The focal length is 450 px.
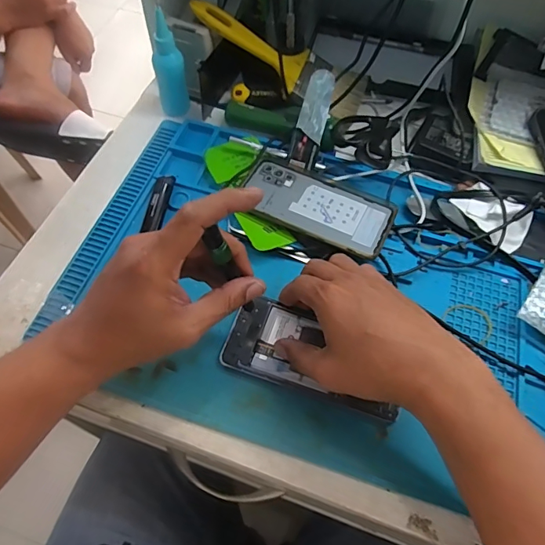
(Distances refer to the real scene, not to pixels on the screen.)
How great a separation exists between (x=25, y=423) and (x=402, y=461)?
0.28m

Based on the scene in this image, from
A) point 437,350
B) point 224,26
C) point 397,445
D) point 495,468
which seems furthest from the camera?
point 224,26

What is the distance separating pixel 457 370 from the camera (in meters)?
0.29

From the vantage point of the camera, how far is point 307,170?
1.627 feet

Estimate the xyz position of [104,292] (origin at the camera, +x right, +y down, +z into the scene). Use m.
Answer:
(-0.114, 0.013, 0.304)

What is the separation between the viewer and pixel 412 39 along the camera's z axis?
60.0 cm

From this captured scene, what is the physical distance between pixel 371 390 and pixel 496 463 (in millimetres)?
83

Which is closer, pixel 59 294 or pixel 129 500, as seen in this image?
pixel 59 294

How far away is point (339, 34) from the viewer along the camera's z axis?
2.042 feet

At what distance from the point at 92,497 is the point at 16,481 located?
72.7 centimetres

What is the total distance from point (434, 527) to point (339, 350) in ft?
0.52

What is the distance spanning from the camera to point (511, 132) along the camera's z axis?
0.49m

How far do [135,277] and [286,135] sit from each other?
0.949 ft

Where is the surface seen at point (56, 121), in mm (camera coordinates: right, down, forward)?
(-414, -290, 854)

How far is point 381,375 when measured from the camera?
0.30m

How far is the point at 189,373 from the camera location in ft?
1.29

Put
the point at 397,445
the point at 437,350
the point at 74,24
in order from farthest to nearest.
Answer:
the point at 74,24
the point at 397,445
the point at 437,350

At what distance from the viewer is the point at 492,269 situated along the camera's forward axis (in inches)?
17.77

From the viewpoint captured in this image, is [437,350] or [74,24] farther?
[74,24]

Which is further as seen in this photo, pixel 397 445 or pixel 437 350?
pixel 397 445

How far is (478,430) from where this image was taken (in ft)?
0.89

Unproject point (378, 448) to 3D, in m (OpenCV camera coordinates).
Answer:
(0.086, 0.143, 0.367)

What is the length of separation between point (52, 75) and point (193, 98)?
0.50m
